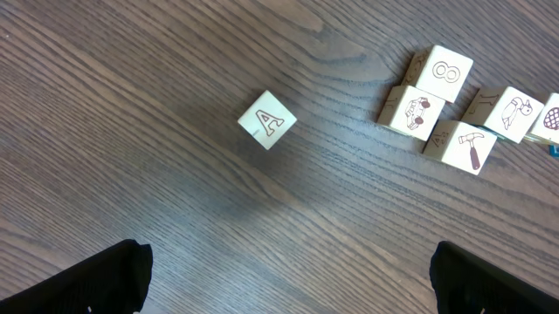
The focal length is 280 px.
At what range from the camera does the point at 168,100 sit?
220 mm

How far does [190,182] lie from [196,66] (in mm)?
92

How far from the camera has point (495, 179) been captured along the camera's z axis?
233 millimetres

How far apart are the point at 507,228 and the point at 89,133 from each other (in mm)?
357

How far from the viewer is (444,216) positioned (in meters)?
0.239

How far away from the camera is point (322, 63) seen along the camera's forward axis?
0.707 feet

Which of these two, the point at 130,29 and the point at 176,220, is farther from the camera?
the point at 176,220

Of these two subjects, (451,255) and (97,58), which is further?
(97,58)

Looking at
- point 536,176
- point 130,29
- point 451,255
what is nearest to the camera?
point 451,255

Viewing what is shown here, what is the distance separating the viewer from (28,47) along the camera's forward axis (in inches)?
8.37

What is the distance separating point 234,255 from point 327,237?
8.2 cm

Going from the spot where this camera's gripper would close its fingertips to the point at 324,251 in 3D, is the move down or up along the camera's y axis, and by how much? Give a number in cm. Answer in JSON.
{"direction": "down", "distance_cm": 4.7}

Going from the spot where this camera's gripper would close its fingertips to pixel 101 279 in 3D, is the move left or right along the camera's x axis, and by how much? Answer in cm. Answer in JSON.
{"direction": "left", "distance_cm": 4.6}

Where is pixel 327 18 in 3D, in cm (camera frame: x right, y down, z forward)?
(3.5, -10.4, 21.0)

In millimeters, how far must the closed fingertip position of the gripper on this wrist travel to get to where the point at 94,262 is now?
53

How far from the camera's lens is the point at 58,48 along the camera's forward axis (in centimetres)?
21.3

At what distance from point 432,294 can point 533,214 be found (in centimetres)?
10.9

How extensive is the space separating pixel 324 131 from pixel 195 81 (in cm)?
10.7

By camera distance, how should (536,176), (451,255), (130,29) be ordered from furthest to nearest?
1. (536,176)
2. (130,29)
3. (451,255)

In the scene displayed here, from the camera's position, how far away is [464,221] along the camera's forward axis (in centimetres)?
24.0

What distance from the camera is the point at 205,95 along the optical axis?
0.219 m

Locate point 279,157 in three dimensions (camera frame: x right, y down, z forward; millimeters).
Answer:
(-1, -1, 229)

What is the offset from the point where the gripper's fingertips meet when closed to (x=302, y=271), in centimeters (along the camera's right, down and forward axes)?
(2.0, 6.6, 15.3)

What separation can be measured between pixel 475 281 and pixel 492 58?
0.693ft

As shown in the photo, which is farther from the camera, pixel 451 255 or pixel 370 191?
pixel 370 191

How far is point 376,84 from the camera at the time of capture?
219 millimetres

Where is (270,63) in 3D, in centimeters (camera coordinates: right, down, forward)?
(-0.8, -7.2, 21.5)
